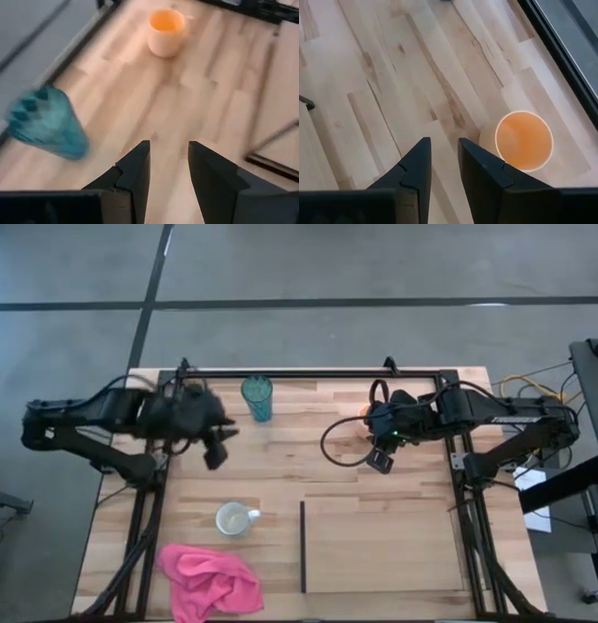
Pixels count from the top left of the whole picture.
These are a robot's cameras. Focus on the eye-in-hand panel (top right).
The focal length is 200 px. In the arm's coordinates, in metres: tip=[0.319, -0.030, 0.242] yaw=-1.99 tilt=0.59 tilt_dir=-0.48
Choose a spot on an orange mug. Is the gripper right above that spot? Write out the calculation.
Orange mug: at (523, 140)
Where the gripper would land: (430, 154)
Gap right in the picture ≈ 0.157 m
Gap up in the picture ≈ 0.024 m
Picture right, in the arm's axes = (cos(yaw), sin(yaw)) = (cos(-1.99), sin(-1.99)) = (-0.407, -0.913)
Picture up, in the arm's axes = (-sin(yaw), cos(yaw)) = (0.913, -0.407)
Move = gap right × picture right + gap up × picture up = 0.157 × (-0.407, -0.913) + 0.024 × (0.913, -0.407) = (-0.042, -0.153) m
New position = tip + move = (0.319, -0.030) + (-0.042, -0.153) = (0.277, -0.183) m
Distance to move = √((-0.042)² + (-0.153)²) = 0.159 m
Lined up (within 0.02 m)? 0.159 ≥ 0.02, so no
